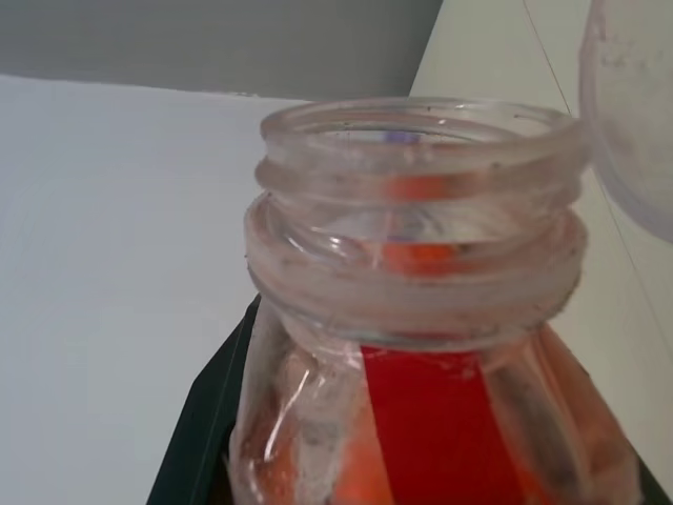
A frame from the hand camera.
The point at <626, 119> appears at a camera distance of 26 cm.
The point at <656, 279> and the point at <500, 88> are 25 cm apart.
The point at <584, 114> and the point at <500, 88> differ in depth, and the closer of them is the point at <584, 114>.
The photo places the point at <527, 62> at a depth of 36 cm.
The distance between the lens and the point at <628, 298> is 25 cm.
